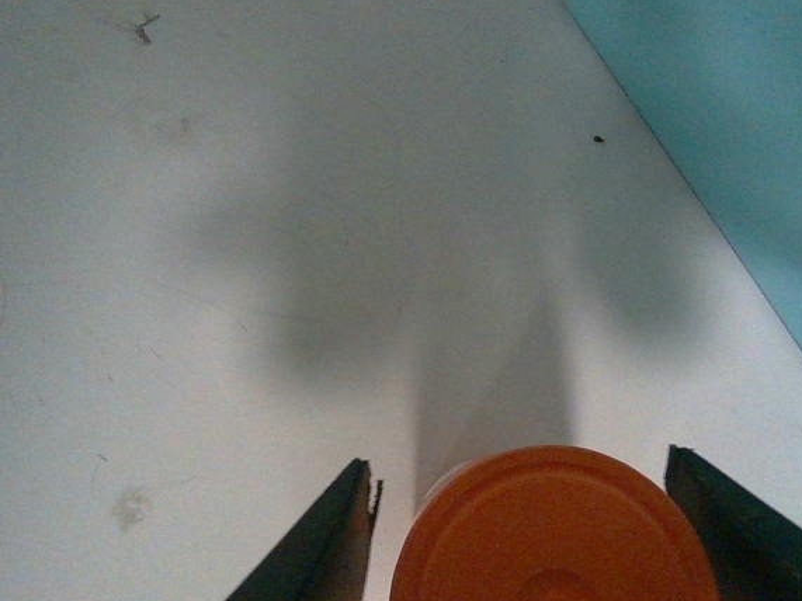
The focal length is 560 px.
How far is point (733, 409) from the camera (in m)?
0.164
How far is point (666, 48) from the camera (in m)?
0.154
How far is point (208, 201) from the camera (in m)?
0.167
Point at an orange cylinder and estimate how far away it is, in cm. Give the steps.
Location: (555, 565)
Edges: (399, 558), (707, 558)
Size in the image = 707 - 399 = 308 px
True size ≈ 4.3 cm
Distance = focal length × true size / size in the image = 560 × 4.3 / 308 = 7.8 cm
